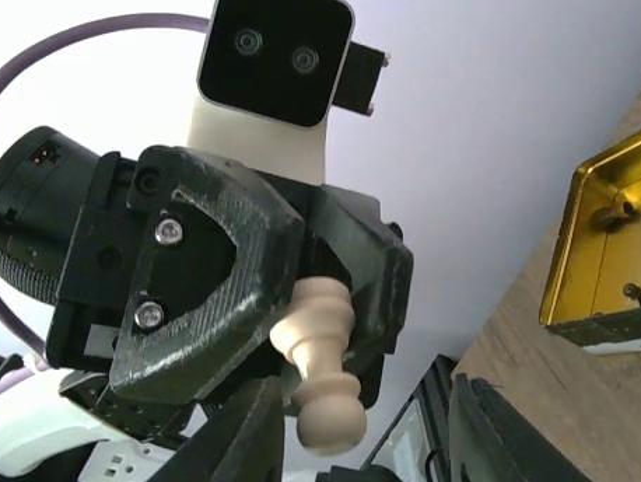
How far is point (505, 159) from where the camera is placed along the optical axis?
65.3 cm

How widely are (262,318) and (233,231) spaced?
2.1 cm

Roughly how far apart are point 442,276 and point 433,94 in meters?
0.232

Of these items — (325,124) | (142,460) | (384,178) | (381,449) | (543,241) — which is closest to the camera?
(325,124)

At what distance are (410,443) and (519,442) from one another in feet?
2.192

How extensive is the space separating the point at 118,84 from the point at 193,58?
92 mm

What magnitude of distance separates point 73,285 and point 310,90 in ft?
0.301

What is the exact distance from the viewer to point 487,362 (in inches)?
23.80

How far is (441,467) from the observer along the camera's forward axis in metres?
0.588

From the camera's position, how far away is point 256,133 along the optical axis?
0.176 m

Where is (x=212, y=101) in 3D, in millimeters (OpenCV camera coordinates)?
(-34, -44, 173)

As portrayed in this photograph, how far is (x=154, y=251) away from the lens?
14.3 centimetres

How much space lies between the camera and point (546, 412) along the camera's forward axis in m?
0.471

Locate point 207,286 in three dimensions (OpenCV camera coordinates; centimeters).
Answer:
(-2.8, 1.1, 14.2)

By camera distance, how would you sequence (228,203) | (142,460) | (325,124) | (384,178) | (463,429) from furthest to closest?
(384,178)
(142,460)
(325,124)
(228,203)
(463,429)

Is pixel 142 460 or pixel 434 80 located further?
pixel 434 80

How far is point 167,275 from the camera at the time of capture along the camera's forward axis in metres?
0.141

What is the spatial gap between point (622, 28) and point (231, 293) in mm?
670

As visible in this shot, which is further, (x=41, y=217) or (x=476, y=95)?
(x=476, y=95)

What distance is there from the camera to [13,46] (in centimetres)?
62.8

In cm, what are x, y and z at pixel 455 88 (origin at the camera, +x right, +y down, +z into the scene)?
(16.0, -18.0, 62.9)

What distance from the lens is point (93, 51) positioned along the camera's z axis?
61.1 centimetres

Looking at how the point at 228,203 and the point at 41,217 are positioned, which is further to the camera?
the point at 41,217
